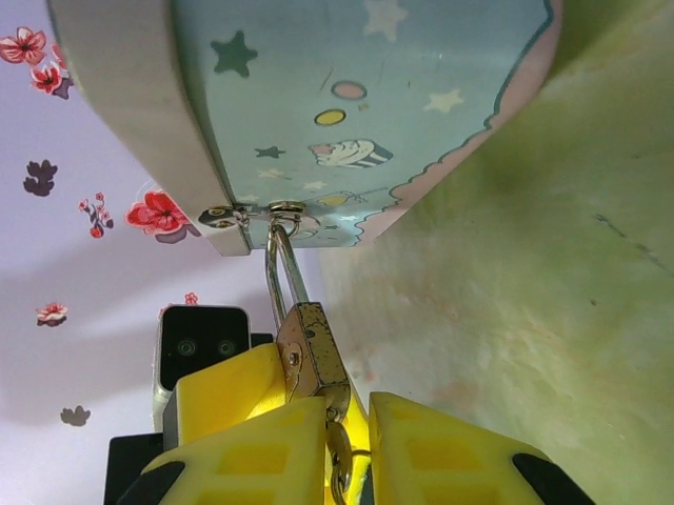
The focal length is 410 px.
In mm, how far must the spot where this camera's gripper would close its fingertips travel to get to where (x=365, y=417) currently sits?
28

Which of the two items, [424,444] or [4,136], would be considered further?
[4,136]

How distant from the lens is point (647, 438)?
0.083 meters

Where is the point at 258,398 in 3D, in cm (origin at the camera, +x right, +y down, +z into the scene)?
(-2.1, 3.7, 10.3)

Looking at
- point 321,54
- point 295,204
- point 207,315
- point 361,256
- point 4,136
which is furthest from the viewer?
point 4,136

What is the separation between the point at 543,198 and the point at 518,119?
0.022 meters

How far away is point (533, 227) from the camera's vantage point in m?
0.107

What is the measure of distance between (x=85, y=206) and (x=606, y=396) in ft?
2.354

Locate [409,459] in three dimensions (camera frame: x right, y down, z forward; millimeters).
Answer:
(11, 32, 64)

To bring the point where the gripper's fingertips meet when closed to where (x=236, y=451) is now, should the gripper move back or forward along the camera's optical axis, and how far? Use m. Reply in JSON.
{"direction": "back", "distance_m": 0.022}

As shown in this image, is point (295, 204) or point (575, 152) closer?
point (575, 152)

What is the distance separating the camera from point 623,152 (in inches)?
3.02

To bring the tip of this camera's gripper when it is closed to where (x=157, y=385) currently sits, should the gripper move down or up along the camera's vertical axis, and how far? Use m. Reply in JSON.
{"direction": "down", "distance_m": 0.021}

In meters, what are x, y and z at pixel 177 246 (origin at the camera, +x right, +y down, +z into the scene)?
(-0.261, -0.010, 0.656)

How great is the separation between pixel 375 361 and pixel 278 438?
10.68 inches

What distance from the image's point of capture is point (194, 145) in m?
0.080

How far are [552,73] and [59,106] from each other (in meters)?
0.745

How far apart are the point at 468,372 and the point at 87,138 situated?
2.257 ft

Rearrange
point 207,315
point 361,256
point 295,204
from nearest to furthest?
point 295,204 → point 207,315 → point 361,256

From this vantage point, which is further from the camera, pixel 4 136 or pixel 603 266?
pixel 4 136

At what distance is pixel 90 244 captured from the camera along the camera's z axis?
63.5 cm

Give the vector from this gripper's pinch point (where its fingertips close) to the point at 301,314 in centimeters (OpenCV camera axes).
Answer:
(-1.1, -2.1, 1.0)

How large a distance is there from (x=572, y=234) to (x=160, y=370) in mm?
166

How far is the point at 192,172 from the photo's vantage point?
9.1cm

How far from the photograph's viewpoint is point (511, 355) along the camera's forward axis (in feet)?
0.421

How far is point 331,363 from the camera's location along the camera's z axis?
94mm

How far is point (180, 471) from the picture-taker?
61 mm
